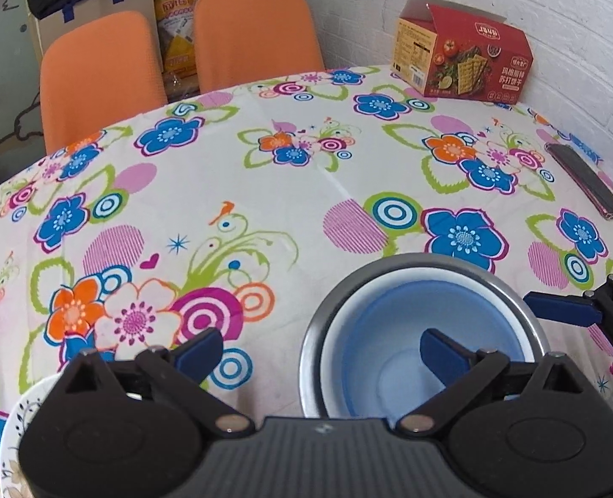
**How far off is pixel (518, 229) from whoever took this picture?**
Pixel (518, 229) sits 25.6 cm from the camera.

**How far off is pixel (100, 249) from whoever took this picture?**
Pixel (100, 249) sits 23.5 cm from the camera.

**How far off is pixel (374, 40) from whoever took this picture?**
Pixel (374, 40) sits 77.3 cm from the camera.

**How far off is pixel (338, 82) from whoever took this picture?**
Pixel (338, 82) sits 44.4 cm from the camera.

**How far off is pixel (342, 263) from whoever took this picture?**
Pixel (342, 263) sits 23.0 cm from the camera.

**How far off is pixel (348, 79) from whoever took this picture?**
Pixel (348, 79) sits 45.7 cm from the camera.

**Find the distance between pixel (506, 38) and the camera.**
From the viewpoint of this photo, pixel (506, 38) is 36.3 cm away.

